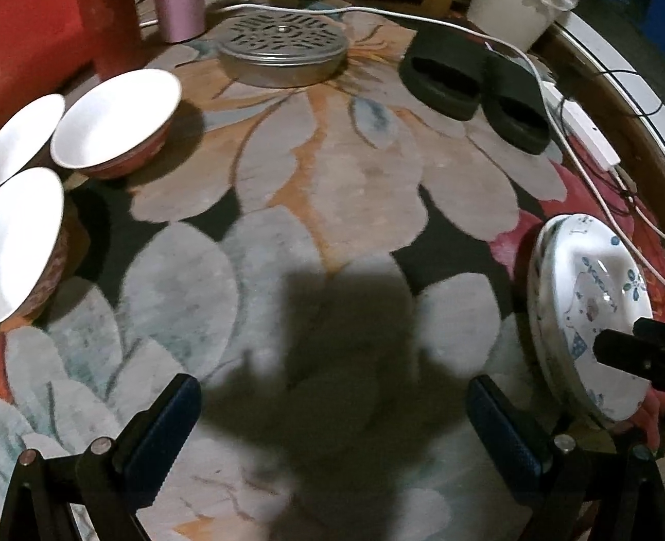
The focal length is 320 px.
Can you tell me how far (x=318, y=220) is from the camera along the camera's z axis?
8.48 inches

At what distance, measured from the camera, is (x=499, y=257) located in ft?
0.766

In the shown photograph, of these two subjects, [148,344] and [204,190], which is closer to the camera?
[148,344]

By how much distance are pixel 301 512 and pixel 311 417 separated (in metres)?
0.061

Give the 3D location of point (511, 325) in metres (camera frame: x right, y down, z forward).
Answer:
(0.136, 0.040, 0.212)

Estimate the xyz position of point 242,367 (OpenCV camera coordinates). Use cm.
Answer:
(-5.2, 5.5, 17.1)

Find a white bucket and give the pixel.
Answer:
(517, 0)

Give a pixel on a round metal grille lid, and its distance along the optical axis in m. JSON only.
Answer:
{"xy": [281, 45], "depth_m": 0.241}

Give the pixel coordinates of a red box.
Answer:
[3,47]

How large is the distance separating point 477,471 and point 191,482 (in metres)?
0.183

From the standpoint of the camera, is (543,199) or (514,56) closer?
(543,199)

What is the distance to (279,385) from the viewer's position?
0.171 metres

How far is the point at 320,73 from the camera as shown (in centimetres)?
26.6

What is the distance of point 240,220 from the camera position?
8.09 inches

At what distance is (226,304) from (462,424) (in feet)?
0.556

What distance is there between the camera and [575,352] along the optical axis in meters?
0.195

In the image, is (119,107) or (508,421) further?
(119,107)

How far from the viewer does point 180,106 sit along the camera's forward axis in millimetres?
239

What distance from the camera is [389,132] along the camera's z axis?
264 mm

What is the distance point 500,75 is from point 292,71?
245 mm
